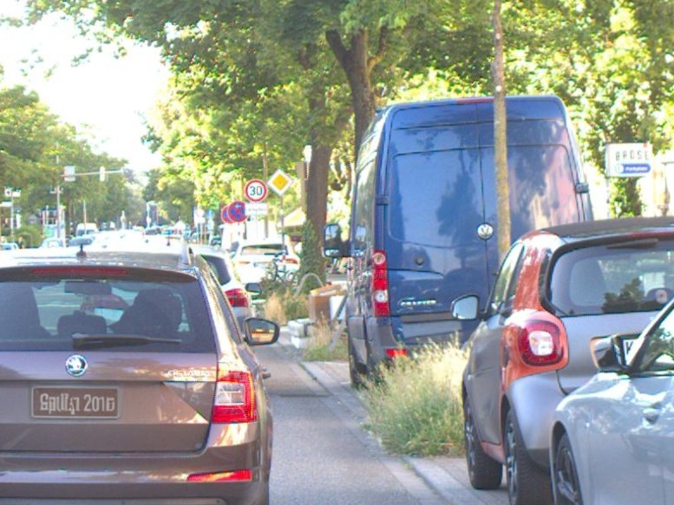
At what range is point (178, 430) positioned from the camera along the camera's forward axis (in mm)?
12408

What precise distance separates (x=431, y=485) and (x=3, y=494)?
6803 millimetres

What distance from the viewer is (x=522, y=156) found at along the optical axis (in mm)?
22015

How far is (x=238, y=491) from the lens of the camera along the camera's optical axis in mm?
12375

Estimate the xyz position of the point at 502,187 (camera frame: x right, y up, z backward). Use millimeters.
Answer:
(1388, 540, -25041)

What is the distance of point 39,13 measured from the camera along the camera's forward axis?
55.4 metres

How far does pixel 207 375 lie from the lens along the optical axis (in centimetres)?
1240

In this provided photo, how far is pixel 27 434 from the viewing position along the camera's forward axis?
40.4 ft

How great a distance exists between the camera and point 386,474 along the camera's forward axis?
64.4 feet

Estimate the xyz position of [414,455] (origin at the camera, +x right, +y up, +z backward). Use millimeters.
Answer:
(546, -1433, -21163)

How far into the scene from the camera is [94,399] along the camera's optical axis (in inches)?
485

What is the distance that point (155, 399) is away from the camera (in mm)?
12352

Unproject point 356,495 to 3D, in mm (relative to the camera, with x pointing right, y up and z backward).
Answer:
(116, -1459, -17978)

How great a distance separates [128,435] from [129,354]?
0.34 m
